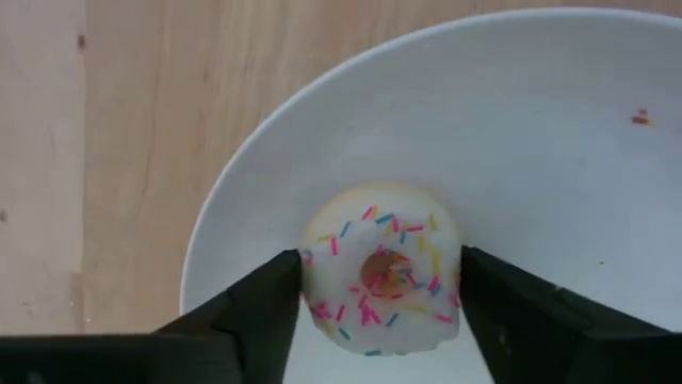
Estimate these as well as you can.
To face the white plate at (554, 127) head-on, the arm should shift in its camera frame up.
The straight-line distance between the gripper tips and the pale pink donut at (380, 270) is 1.7 centimeters.
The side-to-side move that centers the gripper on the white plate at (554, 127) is 4.4 centimeters right.
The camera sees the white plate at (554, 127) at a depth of 8.7 centimeters.
